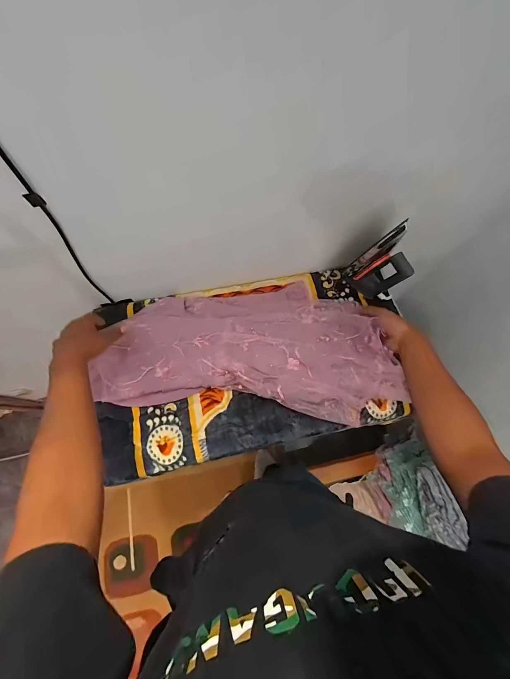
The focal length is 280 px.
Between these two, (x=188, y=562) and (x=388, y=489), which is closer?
(x=188, y=562)

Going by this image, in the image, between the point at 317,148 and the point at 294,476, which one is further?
the point at 317,148

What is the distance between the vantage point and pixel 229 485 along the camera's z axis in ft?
5.040

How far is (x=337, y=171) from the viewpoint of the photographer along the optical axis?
72.1 cm

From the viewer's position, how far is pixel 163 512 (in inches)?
56.48

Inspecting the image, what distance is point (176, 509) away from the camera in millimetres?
1452

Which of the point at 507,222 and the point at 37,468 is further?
the point at 507,222

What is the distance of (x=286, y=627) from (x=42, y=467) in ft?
0.962

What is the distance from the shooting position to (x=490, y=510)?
0.318 m

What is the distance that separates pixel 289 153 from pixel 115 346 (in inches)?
27.55

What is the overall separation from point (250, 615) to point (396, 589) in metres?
0.122

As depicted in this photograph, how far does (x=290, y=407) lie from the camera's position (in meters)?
0.617

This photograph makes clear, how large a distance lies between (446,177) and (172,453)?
2.448 ft

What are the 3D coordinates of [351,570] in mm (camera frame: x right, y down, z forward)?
(85, 204, 249)

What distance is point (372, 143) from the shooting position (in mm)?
634

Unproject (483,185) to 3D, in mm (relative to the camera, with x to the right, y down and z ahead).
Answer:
(344, -233, 426)

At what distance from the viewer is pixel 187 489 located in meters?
1.494

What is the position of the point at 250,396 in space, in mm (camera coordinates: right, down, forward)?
(-11, 131, 649)

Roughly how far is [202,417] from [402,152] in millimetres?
702

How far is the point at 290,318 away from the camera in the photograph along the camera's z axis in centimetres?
67.9

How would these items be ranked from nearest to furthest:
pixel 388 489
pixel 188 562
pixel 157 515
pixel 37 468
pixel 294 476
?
pixel 37 468 < pixel 188 562 < pixel 294 476 < pixel 388 489 < pixel 157 515

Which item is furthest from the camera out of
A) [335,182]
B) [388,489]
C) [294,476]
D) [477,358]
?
[388,489]

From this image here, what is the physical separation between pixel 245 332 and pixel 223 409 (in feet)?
0.600
